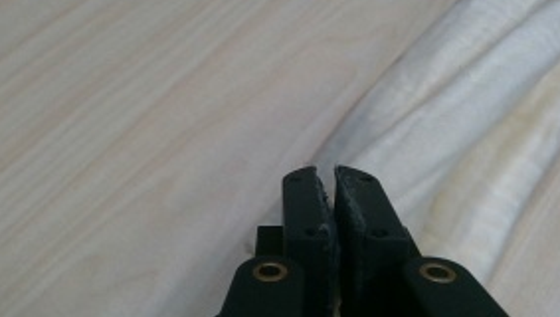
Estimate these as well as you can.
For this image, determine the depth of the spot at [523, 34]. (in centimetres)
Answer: Approximately 17.1 centimeters.
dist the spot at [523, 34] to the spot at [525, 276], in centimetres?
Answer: Around 9.6 centimeters, point to point.
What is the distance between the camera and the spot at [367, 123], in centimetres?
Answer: About 16.3 centimeters from the camera.
